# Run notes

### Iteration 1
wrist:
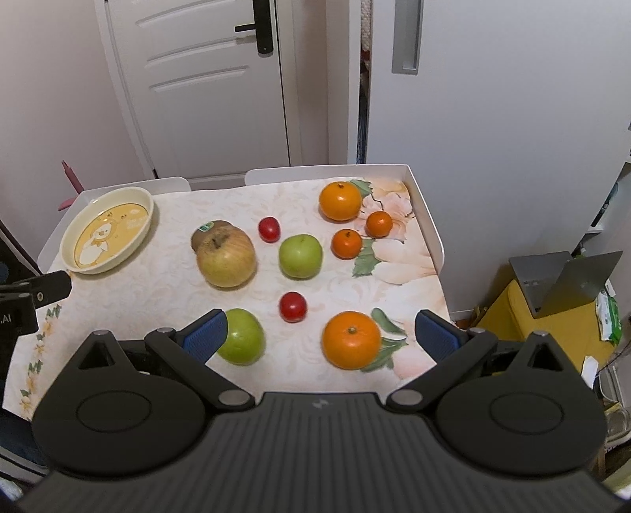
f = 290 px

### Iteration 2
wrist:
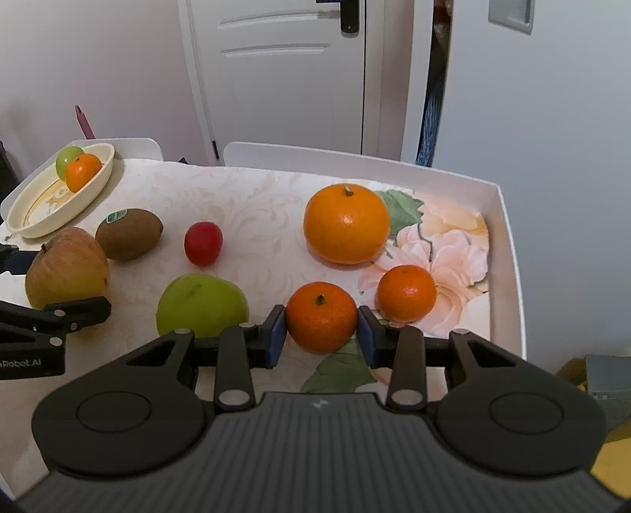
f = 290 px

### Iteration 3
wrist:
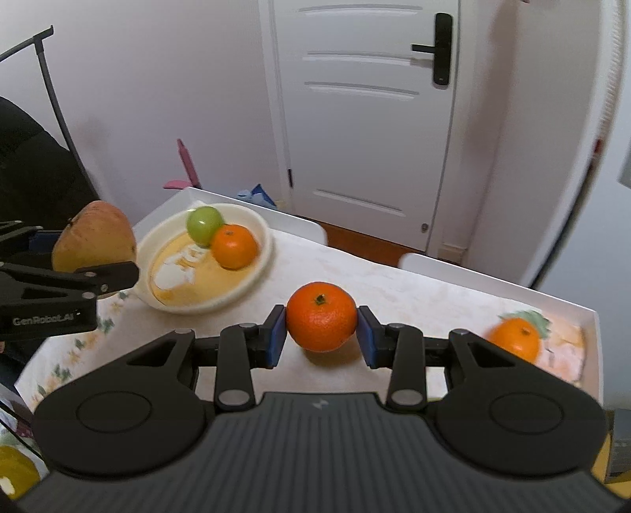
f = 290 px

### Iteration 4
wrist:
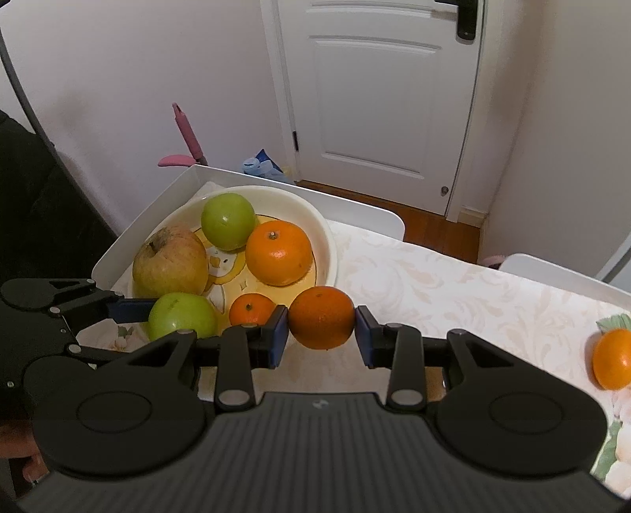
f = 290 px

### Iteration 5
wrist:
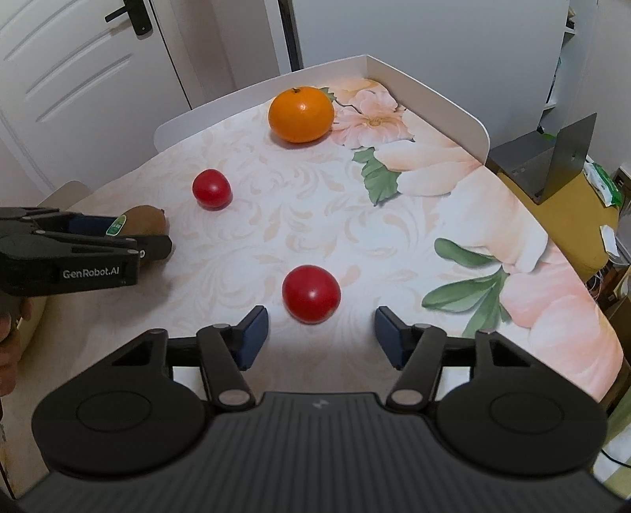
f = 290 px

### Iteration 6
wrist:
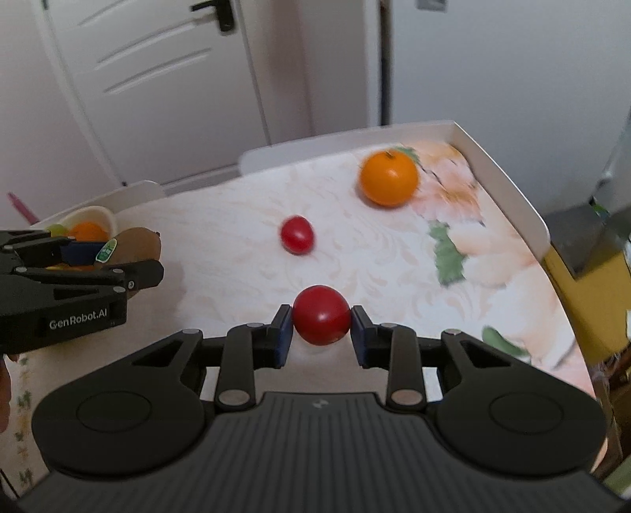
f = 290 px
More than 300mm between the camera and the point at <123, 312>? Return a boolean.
false
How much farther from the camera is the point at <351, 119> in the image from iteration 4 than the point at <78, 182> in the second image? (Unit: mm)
876
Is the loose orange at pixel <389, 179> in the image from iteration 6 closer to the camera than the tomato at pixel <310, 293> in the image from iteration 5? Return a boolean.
false
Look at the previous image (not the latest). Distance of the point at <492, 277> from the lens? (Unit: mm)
166
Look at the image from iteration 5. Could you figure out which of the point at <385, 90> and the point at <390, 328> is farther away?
point at <385, 90>
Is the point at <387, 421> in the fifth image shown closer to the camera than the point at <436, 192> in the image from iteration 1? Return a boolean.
true
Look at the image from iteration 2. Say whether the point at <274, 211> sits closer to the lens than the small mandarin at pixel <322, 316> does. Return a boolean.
false
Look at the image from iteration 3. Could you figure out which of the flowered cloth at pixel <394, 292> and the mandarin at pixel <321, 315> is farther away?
flowered cloth
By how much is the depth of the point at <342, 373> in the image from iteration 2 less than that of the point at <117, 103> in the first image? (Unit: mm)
905
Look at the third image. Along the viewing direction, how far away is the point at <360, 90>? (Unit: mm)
1055
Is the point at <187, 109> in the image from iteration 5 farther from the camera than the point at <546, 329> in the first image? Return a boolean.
true
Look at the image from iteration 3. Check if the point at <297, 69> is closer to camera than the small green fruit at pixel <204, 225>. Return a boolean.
false
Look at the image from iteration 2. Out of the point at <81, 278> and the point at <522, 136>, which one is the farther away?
point at <522, 136>
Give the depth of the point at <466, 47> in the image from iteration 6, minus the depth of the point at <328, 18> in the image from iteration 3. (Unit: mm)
-590
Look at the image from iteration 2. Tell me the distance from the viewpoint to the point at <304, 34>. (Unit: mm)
890
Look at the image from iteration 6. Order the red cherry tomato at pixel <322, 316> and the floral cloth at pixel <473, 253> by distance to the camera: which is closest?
red cherry tomato
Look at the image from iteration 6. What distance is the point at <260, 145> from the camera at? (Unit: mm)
1241
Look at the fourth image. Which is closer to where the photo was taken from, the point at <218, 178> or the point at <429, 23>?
point at <218, 178>
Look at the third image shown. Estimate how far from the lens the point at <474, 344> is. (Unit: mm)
79
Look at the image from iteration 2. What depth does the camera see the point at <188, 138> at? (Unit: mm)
1281
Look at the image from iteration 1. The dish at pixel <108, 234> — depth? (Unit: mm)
415
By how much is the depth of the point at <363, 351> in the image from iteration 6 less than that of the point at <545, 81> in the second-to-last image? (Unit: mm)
529
